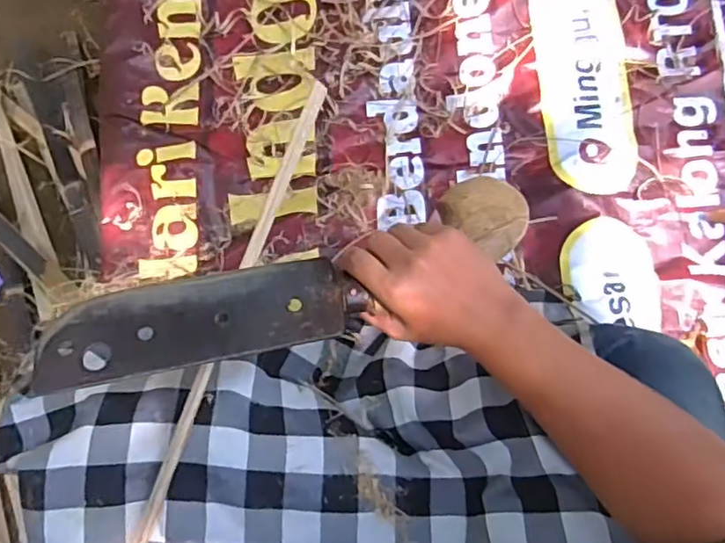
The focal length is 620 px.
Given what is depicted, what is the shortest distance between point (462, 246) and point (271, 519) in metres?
0.26

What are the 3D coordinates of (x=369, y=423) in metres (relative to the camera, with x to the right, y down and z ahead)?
(0.007, 0.131, 0.527)

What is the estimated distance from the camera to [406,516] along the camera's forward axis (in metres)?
0.49

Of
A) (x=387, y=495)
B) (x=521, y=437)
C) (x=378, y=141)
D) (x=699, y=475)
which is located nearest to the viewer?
(x=699, y=475)

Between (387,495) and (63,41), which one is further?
(63,41)

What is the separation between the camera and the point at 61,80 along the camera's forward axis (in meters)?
1.16

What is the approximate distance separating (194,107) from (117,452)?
1.427 feet

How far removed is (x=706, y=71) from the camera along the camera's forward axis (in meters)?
0.68

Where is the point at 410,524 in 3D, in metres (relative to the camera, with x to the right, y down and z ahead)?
(0.038, 0.201, 0.489)

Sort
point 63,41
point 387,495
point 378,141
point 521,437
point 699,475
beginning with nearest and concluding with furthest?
point 699,475, point 521,437, point 387,495, point 378,141, point 63,41

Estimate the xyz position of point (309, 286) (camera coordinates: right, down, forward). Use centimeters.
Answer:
(-3.9, 1.2, 46.1)

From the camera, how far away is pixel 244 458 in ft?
1.56

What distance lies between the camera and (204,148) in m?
0.73

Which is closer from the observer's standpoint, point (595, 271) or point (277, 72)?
point (595, 271)

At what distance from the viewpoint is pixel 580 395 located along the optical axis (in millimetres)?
387

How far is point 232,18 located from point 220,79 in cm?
7.9

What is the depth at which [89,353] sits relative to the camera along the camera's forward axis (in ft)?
1.44

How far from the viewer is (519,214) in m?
0.48

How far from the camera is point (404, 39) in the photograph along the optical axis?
2.380ft

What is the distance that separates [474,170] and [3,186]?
37.55 inches

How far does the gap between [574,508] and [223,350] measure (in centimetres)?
27.2

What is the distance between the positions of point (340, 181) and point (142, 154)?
25.3cm
